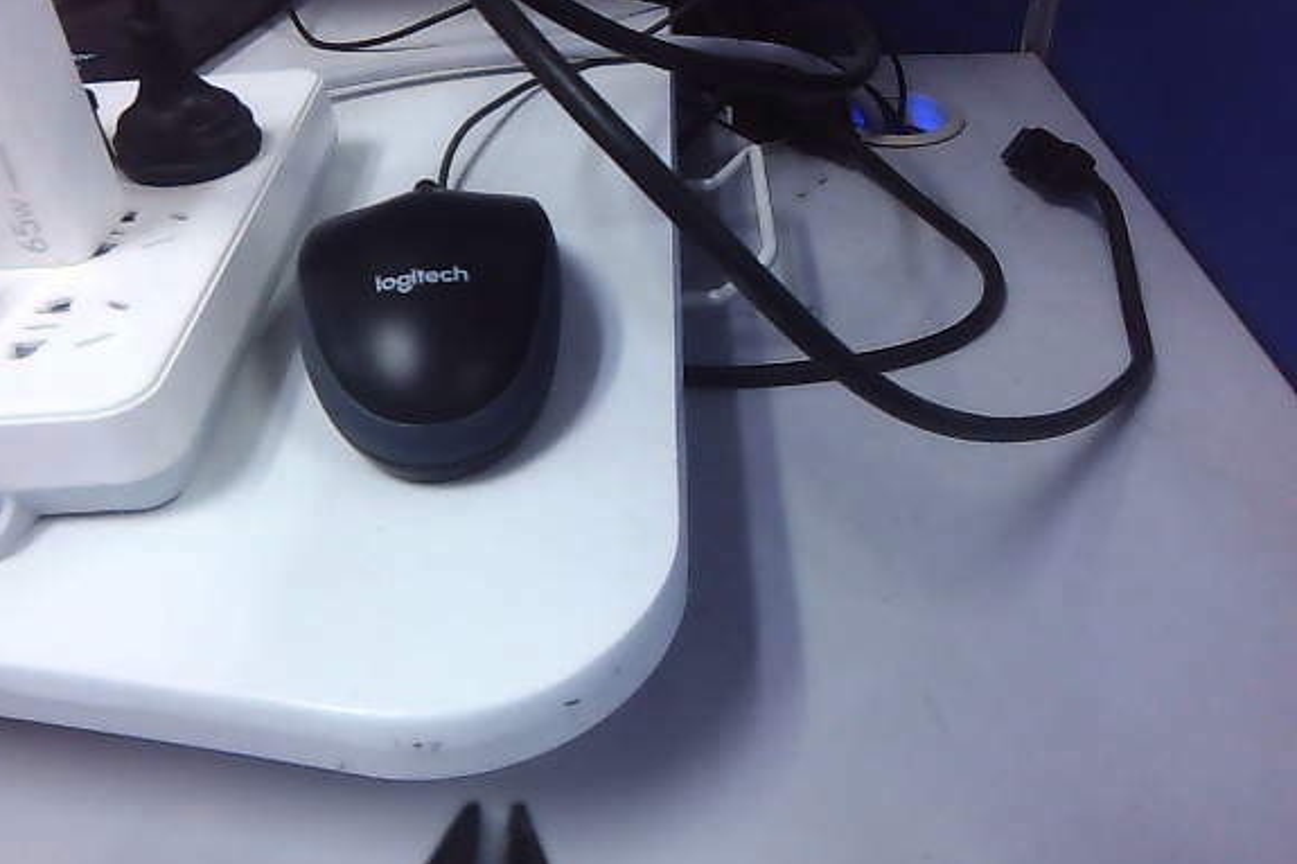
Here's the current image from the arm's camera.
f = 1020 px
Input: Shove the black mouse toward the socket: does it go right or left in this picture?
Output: left
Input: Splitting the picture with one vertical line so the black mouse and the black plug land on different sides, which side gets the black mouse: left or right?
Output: right
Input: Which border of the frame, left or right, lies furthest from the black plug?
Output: right
